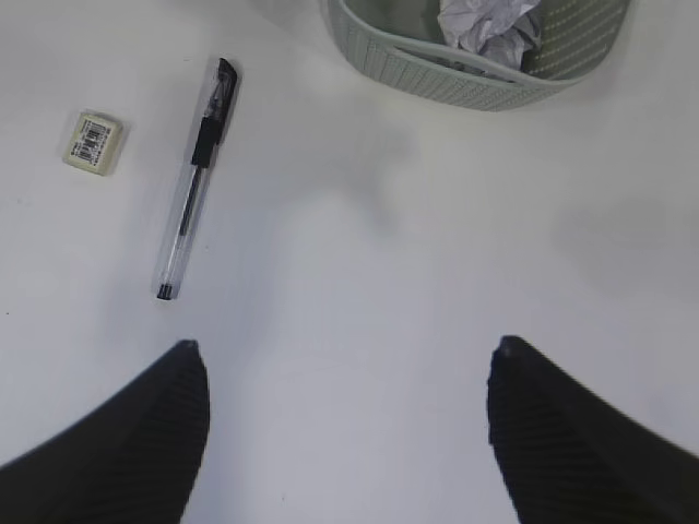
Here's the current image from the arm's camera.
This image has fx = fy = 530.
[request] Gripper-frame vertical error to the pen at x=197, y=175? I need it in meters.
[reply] down 0.025
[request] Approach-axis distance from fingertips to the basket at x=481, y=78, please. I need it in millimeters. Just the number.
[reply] 179
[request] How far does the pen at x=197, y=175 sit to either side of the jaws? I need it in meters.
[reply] left 0.087
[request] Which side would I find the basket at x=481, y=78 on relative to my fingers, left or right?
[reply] right
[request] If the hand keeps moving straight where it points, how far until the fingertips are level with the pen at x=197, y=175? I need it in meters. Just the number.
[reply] 0.217
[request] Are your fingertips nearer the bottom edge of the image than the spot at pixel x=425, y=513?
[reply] no
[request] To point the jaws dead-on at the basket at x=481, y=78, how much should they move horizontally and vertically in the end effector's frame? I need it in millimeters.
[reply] right 71; up 36
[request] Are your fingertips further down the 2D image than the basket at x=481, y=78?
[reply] yes
